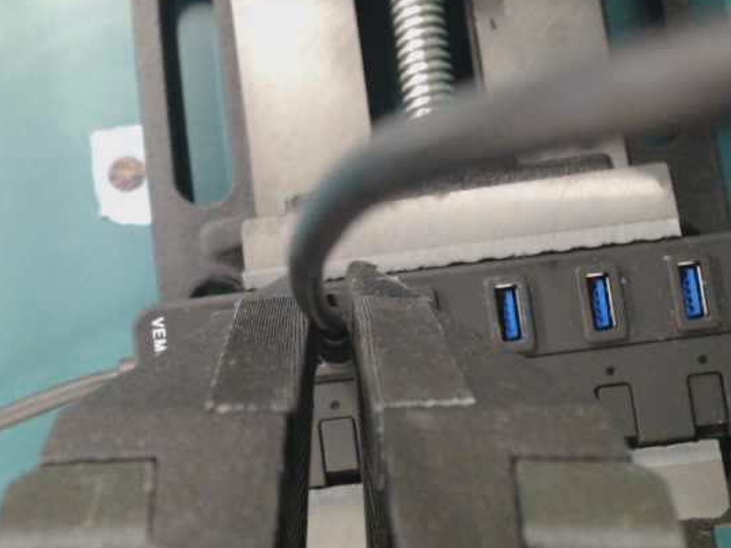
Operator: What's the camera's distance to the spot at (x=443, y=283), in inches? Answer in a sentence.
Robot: Looking through the camera, the spot at (x=443, y=283) is about 8 inches away.
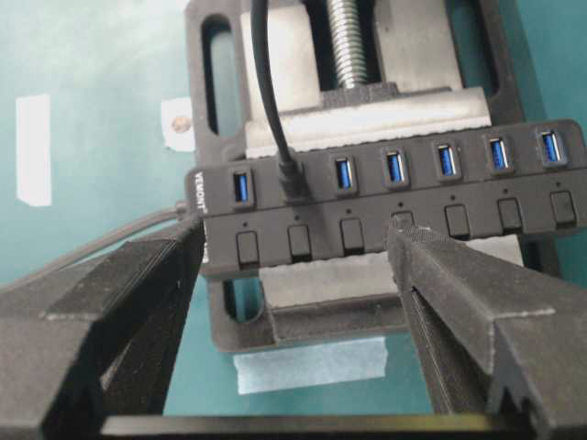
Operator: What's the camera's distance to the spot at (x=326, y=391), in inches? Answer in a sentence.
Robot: Looking through the camera, the spot at (x=326, y=391) is about 11 inches away.
